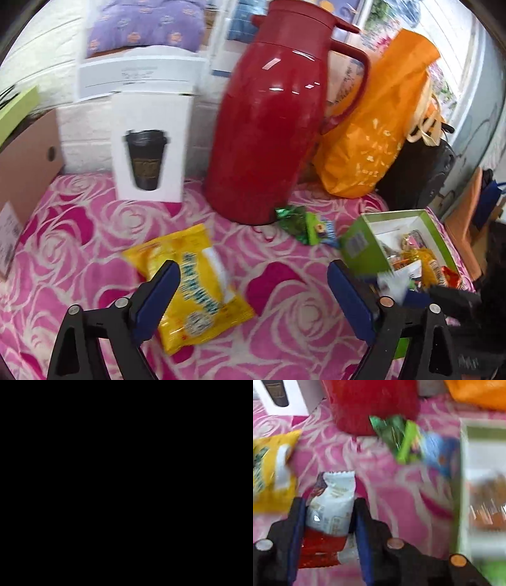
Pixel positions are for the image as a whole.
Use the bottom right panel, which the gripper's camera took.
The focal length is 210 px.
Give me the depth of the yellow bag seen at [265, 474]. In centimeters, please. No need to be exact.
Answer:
22 cm or so.
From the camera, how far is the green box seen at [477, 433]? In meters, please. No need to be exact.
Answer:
The camera is 0.17 m from the green box seen at [477, 433].
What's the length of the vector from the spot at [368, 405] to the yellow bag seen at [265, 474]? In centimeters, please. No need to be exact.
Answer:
Approximately 15 cm.
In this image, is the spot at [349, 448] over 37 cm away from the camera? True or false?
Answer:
false
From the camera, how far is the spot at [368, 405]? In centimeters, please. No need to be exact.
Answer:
The depth is 25 cm.
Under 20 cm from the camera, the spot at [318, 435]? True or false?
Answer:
false
